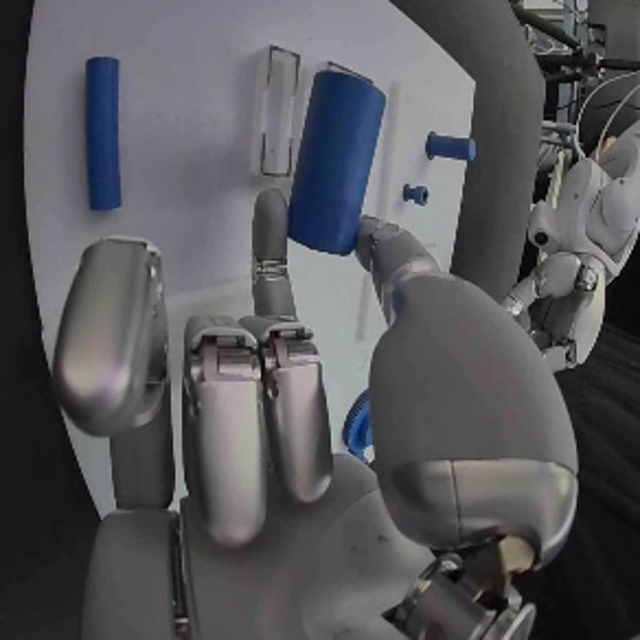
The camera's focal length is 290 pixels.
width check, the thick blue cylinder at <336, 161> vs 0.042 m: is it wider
No
